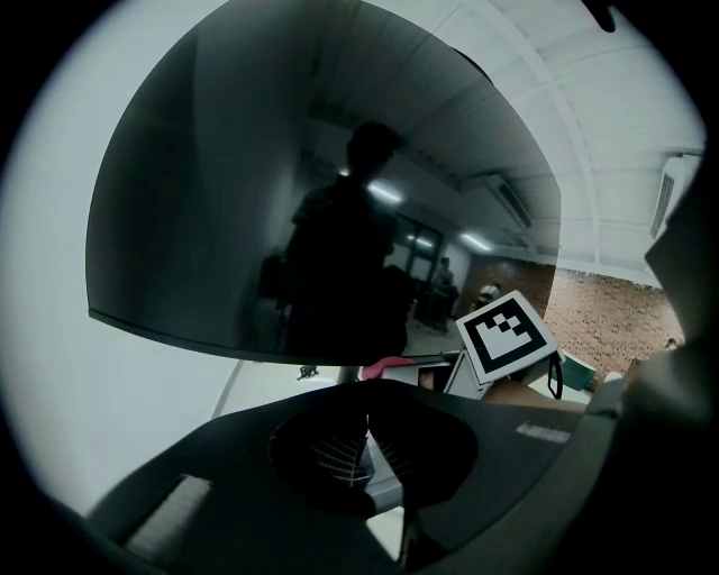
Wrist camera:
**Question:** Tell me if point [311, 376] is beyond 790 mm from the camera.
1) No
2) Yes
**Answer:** 2

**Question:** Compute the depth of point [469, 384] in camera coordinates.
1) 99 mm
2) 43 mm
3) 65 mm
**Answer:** 1

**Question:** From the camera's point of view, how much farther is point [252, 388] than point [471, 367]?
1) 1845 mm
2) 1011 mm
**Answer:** 2

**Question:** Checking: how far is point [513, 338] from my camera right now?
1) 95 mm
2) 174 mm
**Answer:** 1

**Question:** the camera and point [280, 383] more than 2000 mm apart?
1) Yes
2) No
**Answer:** 2

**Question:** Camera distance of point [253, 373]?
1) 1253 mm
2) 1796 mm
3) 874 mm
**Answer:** 1

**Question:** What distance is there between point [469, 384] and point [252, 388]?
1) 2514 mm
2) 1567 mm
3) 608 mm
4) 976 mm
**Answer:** 2

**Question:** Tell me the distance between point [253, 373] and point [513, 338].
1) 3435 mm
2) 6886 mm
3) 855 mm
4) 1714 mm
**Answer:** 4

